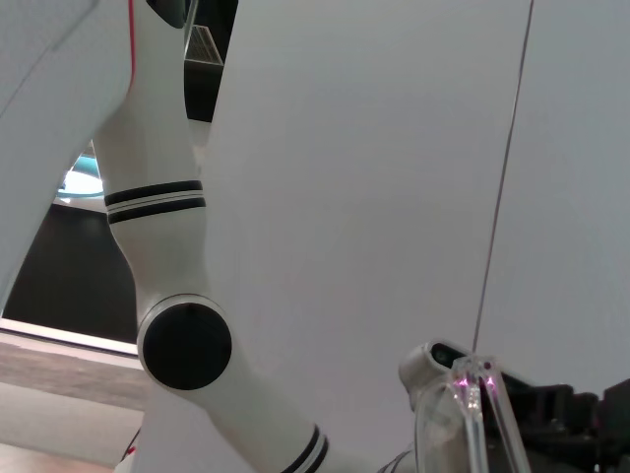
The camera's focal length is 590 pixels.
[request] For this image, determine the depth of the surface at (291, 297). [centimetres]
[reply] 64.0
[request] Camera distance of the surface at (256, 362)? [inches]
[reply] 24.8
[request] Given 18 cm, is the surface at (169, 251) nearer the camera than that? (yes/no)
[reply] no
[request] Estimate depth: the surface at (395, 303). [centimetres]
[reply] 64.4
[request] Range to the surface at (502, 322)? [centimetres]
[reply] 64.5
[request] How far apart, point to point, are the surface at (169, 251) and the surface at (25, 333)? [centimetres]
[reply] 366.9
